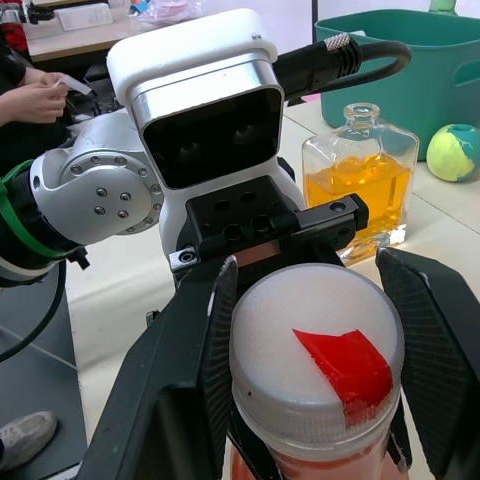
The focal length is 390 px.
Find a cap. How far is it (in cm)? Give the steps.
Location: (314, 361)
Edges: (317, 264), (317, 460)
Apparent span = 460 - 264 = 196 px
Physical span ≈ 4.2 cm
Distance = focal length * physical span / apparent span = 390 * 4.2 / 196 = 8.4 cm
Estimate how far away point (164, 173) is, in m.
0.122
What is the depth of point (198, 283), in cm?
8.0
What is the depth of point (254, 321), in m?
0.086
